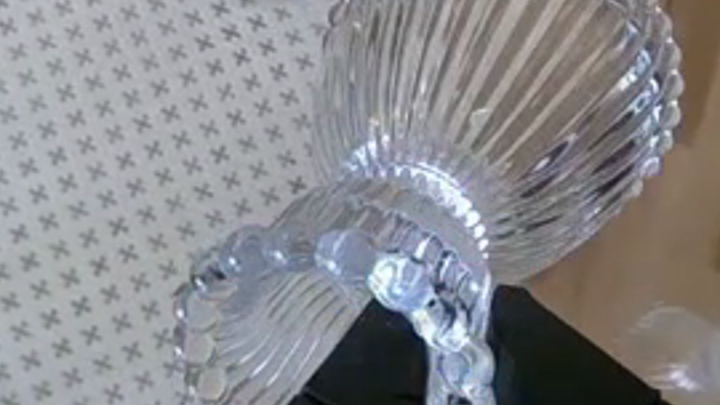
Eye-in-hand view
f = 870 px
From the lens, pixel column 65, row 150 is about 0.328 m away.
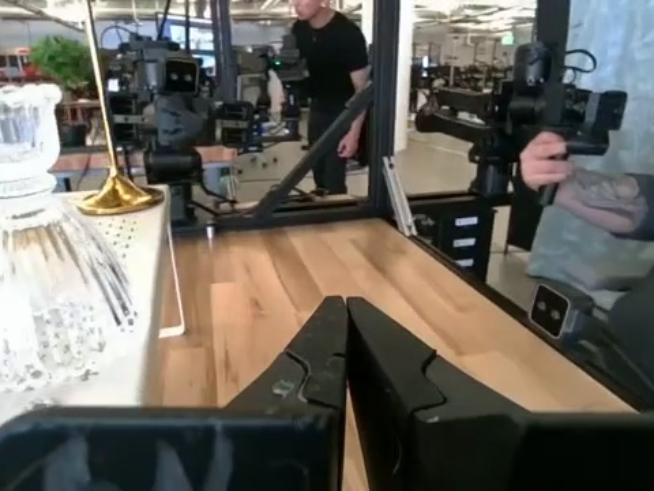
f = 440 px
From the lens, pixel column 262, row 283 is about 0.519 m away.
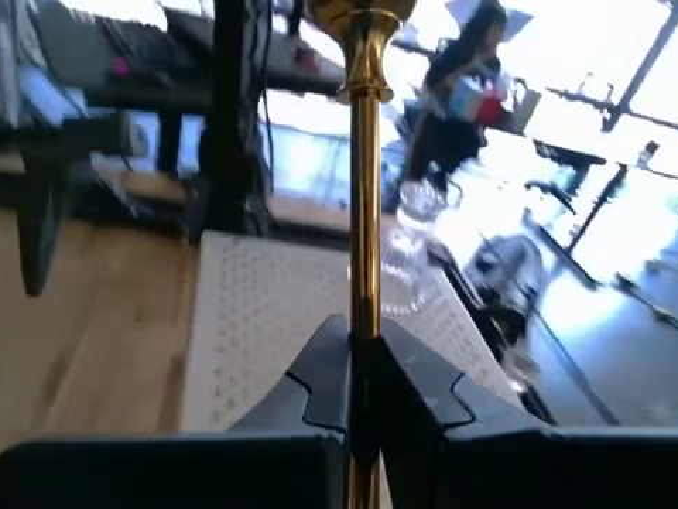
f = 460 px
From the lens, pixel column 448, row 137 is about 3.028 m away.
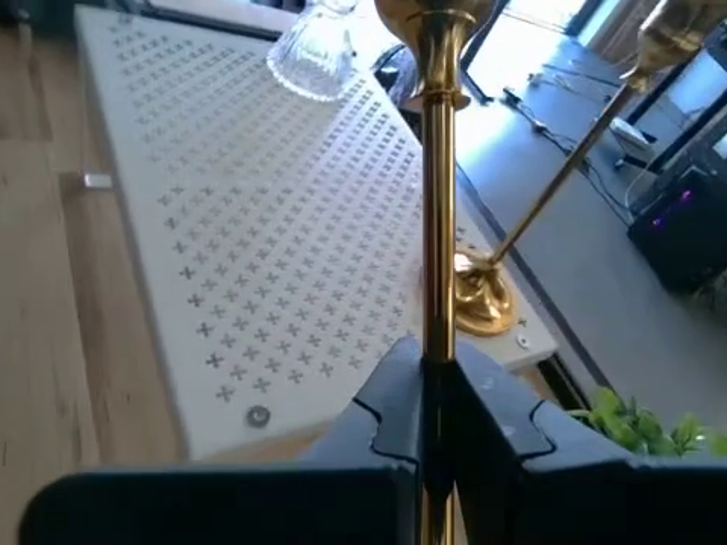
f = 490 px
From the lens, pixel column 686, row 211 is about 2.467 m away.
